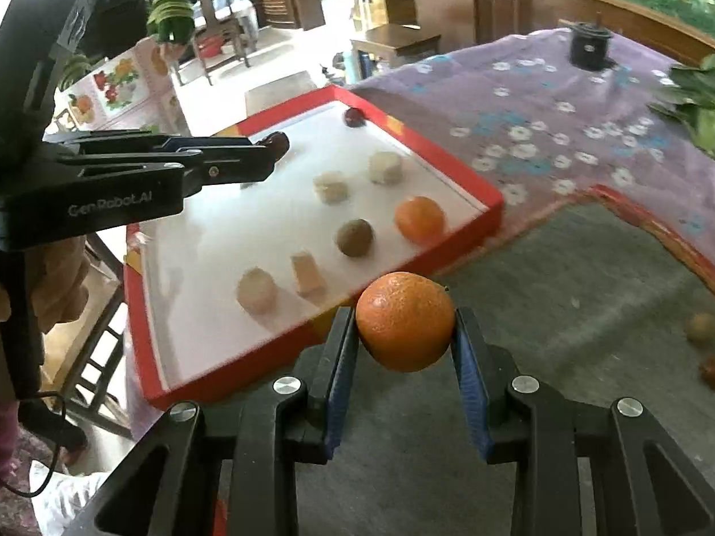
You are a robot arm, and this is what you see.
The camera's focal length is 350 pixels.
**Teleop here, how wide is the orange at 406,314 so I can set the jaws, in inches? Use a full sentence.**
Side to side, the width of the orange at 406,314 is about 1.2 inches.

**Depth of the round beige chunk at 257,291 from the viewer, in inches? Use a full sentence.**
The round beige chunk at 257,291 sits 8.1 inches from the camera.

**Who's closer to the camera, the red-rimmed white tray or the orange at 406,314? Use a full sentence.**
For the red-rimmed white tray versus the orange at 406,314, closer to the camera is the orange.

